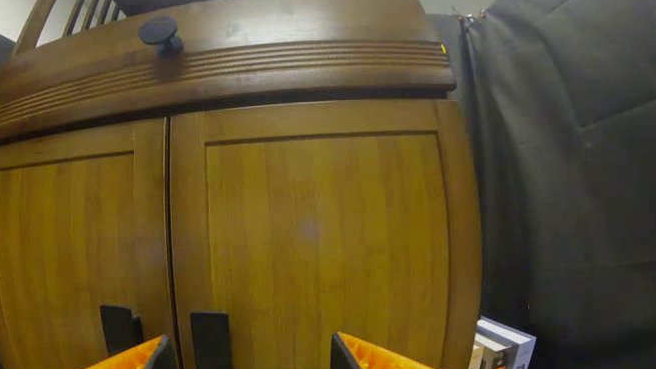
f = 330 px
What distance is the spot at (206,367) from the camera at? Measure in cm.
Roughly 20.4 centimetres.
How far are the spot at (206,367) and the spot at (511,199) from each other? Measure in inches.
The distance is about 37.2 inches.
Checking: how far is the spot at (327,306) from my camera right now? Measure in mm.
The spot at (327,306) sits about 252 millimetres away.
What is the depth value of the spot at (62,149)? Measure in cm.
About 24.2 centimetres.
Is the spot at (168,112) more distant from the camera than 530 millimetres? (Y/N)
N
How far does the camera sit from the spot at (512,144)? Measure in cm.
Its depth is about 87.5 centimetres.
